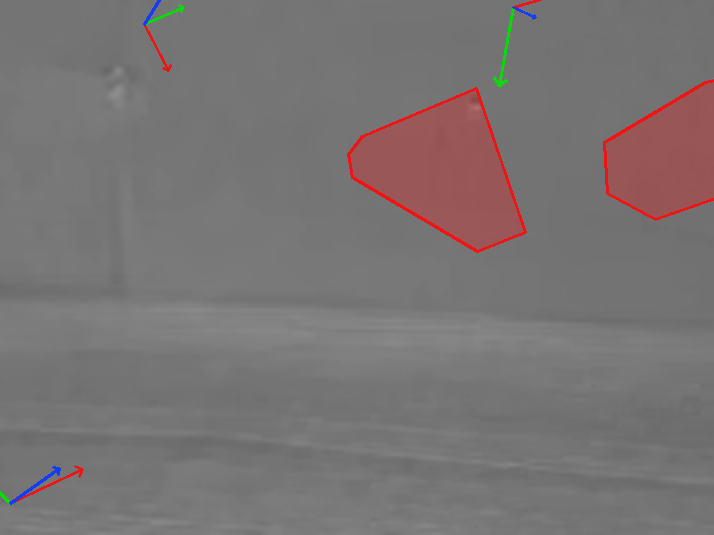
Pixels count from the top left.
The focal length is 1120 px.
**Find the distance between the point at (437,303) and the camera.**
63.4 cm

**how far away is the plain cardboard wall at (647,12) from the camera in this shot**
56.8 cm

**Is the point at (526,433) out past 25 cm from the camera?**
yes

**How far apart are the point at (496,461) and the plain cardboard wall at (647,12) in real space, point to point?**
24.4 cm

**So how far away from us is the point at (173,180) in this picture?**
62.0 cm

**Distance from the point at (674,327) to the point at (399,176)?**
17.6 cm

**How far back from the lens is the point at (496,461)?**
48.3 cm

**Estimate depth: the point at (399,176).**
61.0 cm

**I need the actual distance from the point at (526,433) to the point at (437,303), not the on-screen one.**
14.2 cm

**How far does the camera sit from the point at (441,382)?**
55.3 cm

